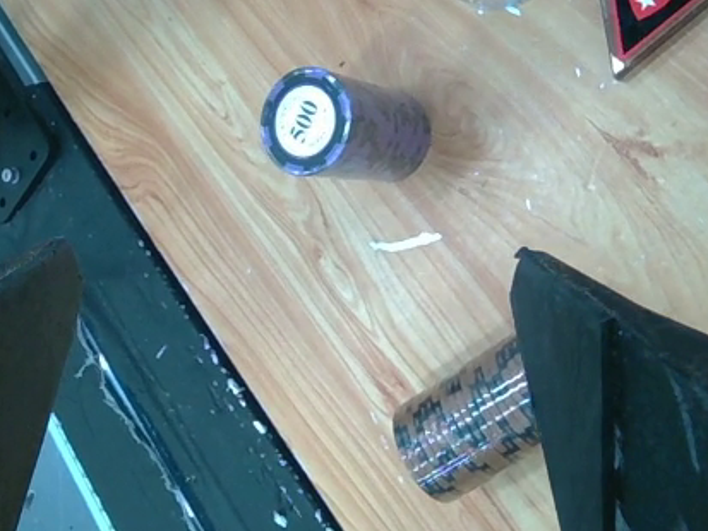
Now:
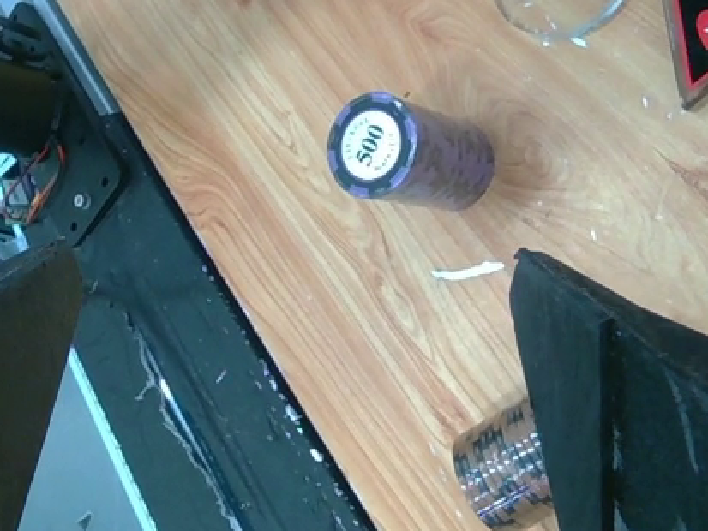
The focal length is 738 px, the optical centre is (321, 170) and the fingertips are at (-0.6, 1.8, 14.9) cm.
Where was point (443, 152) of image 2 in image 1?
[378, 126]
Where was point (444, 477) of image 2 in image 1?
[386, 445]
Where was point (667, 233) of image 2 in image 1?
[599, 203]
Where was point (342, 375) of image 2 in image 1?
[283, 348]
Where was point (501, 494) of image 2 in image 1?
[440, 462]
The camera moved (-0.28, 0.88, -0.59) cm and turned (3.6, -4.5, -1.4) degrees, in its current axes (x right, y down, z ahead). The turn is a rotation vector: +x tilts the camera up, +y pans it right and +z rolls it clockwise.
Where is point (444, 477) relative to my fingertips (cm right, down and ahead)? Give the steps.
Match in image 1: (386, 445)
Lens distortion: small
With the camera's turn undone = (386, 445) rotated by (-3.6, 4.5, 1.4) degrees = (440, 505)
Shift in y = 505 − 477 = 28 px
Pixels from centre = 505 − 170 = 335 px
Depth = (focal length × move down − pixels from centre × move ahead) / shift = (738 × 0.88 − 335 × (-0.59)) / 28 = (649.44 − (-197.65)) / 28 = 847.09 / 28 = 30.3 cm
Right of the camera = (x − centre x) × depth / focal length = (444 − 321) × 30.3 / 738 = 5.0 cm
Down from the camera = (y − centre y) × depth / focal length = (477 − 170) × 30.3 / 738 = 12.6 cm
Offset = (right, down, depth) − fingertips = (5.0, 12.6, 30.3) − (-0.6, 1.8, 14.9) = (5.6, 10.8, 15.4) cm
Between the fingers? no
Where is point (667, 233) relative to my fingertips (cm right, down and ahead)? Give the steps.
Match in image 1: (599, 203)
Lens distortion: small
With the camera's turn undone = (599, 203) rotated by (-3.6, 4.5, 1.4) degrees = (668, 259)
Shift in y = 259 − 233 = 26 px
Pixels from centre = 259 − 170 = 89 px
Depth = (focal length × move down − pixels from centre × move ahead) / shift = (738 × 0.88 − 89 × (-0.59)) / 26 = (649.44 − (-52.51)) / 26 = 701.95 / 26 = 27.0 cm
Right of the camera = (x − centre x) × depth / focal length = (667 − 321) × 27.0 / 738 = 12.7 cm
Down from the camera = (y − centre y) × depth / focal length = (233 − 170) × 27.0 / 738 = 2.3 cm
Offset = (right, down, depth) − fingertips = (12.7, 2.3, 27.0) − (-0.6, 1.8, 14.9) = (13.3, 0.5, 12.1) cm
Between the fingers? no
